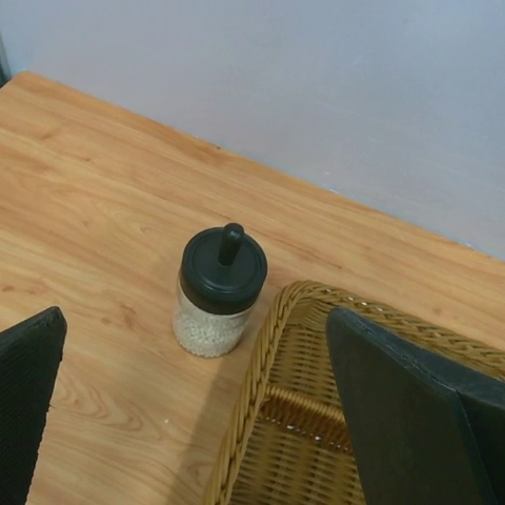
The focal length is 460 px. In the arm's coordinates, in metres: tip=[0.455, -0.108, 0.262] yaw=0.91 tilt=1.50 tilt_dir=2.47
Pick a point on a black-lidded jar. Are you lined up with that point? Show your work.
Black-lidded jar: at (222, 273)
Going straight down, the gripper lands at: (161, 466)
Error right in the image ≈ 0.031 m
Error up in the image ≈ 0.104 m
Image right, in the arm's axes = (cos(yaw), sin(yaw)) = (cos(0.91), sin(0.91)) = (0.614, 0.790)
Image up, in the arm's axes = (-sin(yaw), cos(yaw)) = (-0.790, 0.614)
Move = error right × image right + error up × image up = 0.031 × (0.614, 0.790) + 0.104 × (-0.790, 0.614) = (-0.063, 0.088) m
Target = tip + move = (0.455, -0.108) + (-0.063, 0.088) = (0.392, -0.020) m
Length of the move = √((-0.063)² + 0.088²) = 0.108 m
Lined up (within 0.02 m)? 0.108 ≥ 0.02, so no
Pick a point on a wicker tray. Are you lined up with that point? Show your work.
Wicker tray: at (284, 462)
Going straight down, the gripper lands at: (161, 466)
Error right in the image ≈ 0.095 m
Error up in the image ≈ 0.004 m
Image right, in the arm's axes = (cos(yaw), sin(yaw)) = (cos(0.91), sin(0.91)) = (0.614, 0.790)
Image up, in the arm's axes = (-sin(yaw), cos(yaw)) = (-0.790, 0.614)
Move = error right × image right + error up × image up = 0.095 × (0.614, 0.790) + 0.004 × (-0.790, 0.614) = (0.055, 0.078) m
Target = tip + move = (0.455, -0.108) + (0.055, 0.078) = (0.510, -0.030) m
Length of the move = √(0.055² + 0.078²) = 0.095 m
Lined up (within 0.02 m)? 0.095 ≥ 0.02, so no
